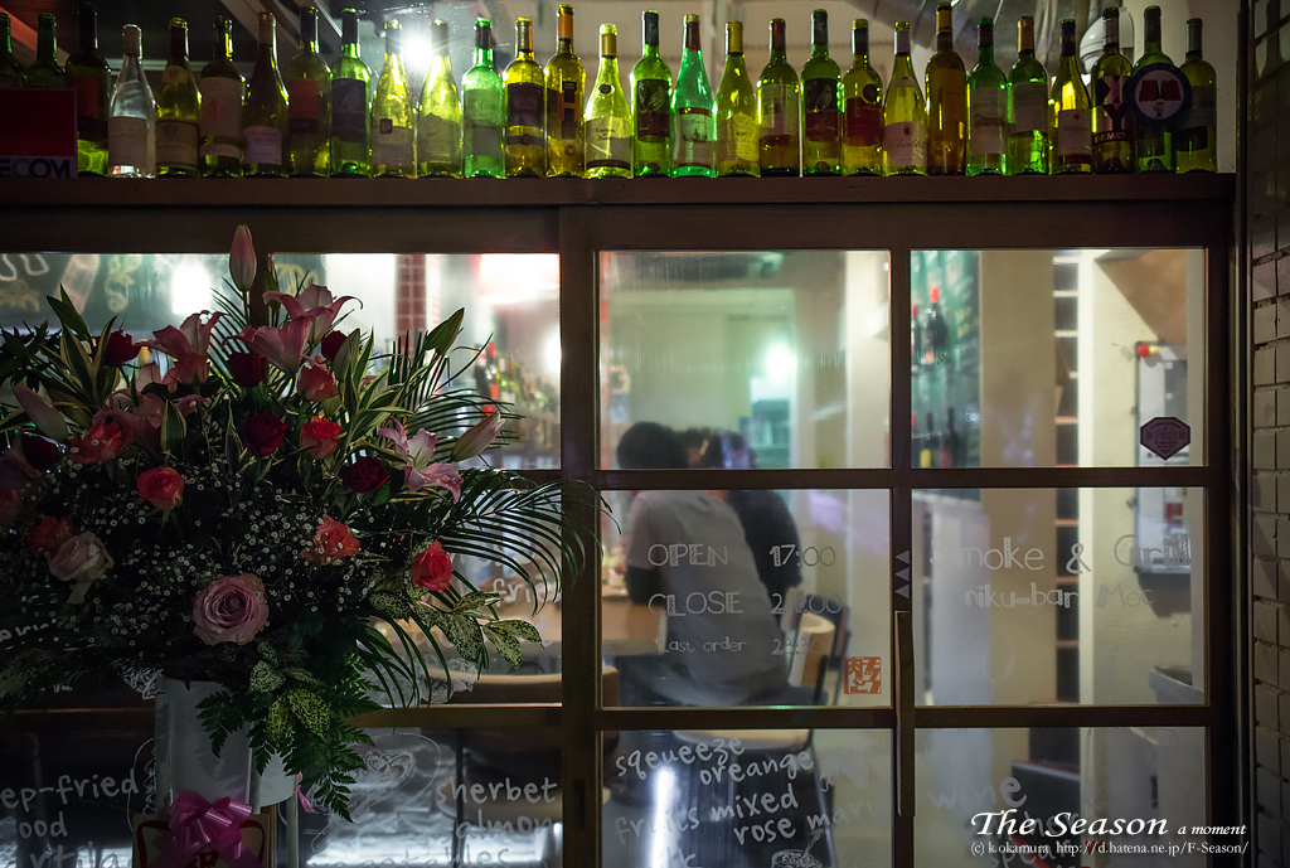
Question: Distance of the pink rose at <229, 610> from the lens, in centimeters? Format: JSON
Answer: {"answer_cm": 132.7}

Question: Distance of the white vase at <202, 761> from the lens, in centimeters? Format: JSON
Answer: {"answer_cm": 142.8}

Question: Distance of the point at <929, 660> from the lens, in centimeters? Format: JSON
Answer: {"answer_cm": 187.4}

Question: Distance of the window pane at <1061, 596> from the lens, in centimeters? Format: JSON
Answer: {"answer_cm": 187.1}

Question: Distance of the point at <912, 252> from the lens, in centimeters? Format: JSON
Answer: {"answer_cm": 186.3}

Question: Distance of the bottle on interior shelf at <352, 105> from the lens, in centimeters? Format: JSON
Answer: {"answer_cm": 181.4}

